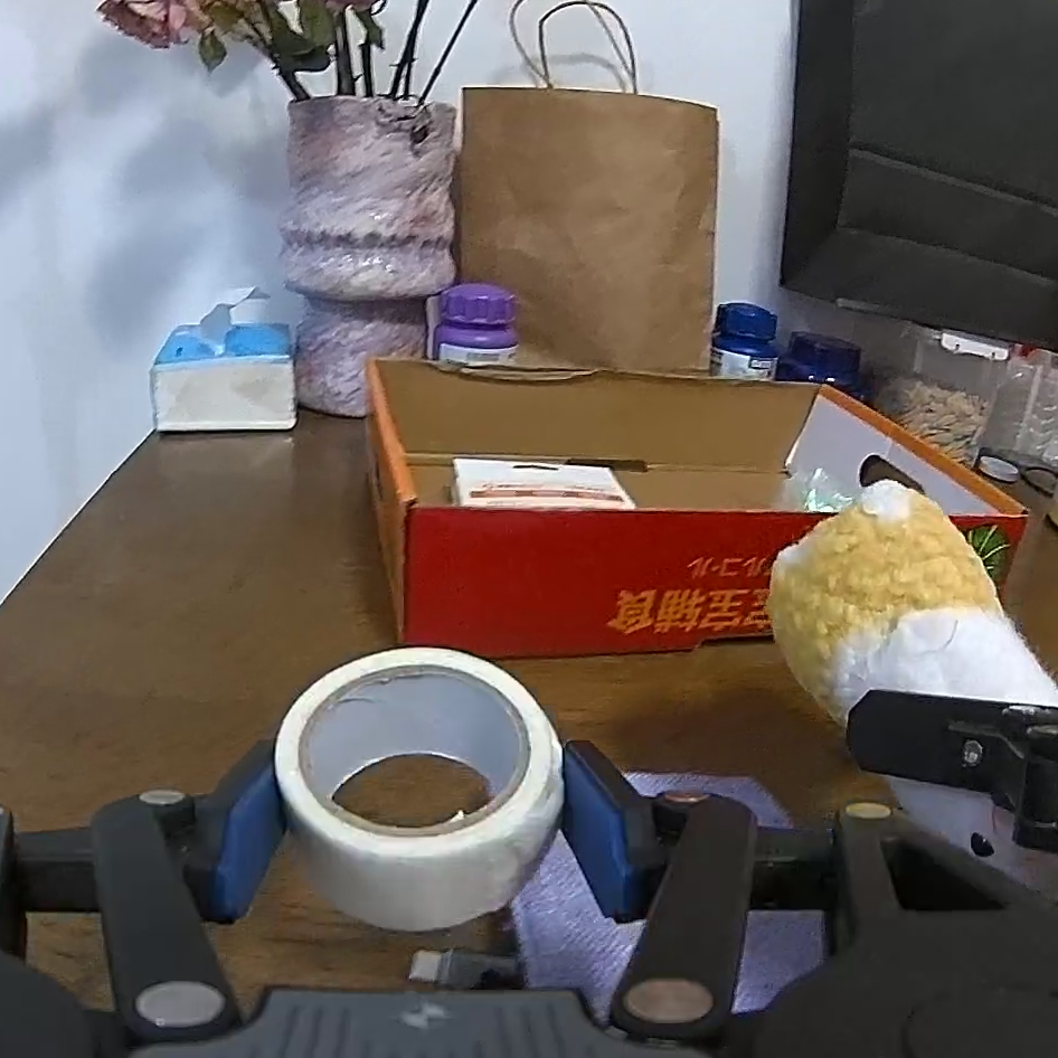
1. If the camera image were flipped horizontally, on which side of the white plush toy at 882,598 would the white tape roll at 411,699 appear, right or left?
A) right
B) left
A)
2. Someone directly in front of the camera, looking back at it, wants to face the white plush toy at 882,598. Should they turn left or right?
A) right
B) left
B)
